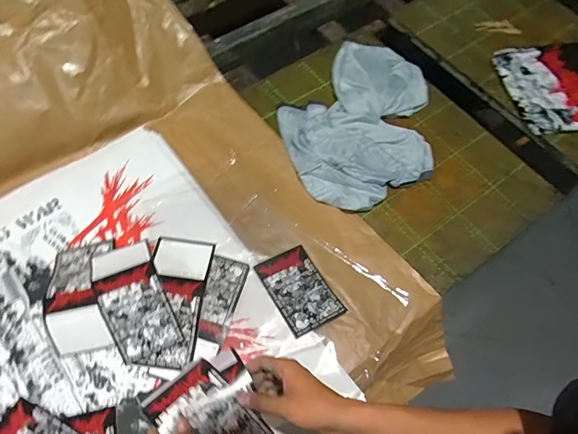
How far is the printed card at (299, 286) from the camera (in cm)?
63.4
